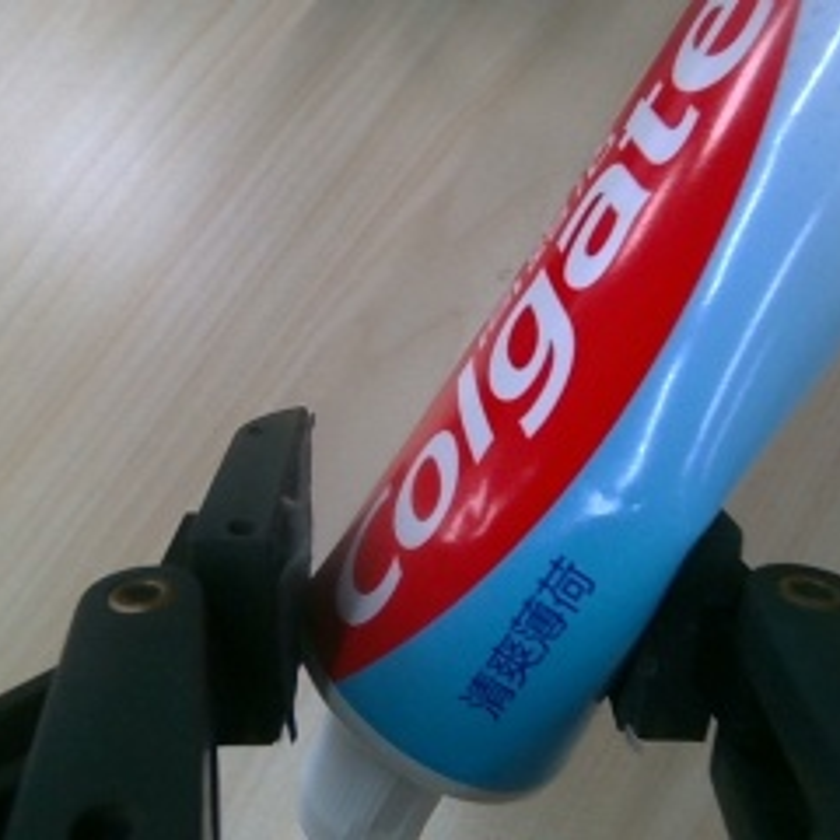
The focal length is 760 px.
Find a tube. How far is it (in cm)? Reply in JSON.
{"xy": [820, 117], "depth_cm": 5.7}
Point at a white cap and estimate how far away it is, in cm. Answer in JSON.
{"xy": [348, 799], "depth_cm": 8.1}
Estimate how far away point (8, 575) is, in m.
0.193
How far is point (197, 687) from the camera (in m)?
0.057
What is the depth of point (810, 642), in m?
0.062
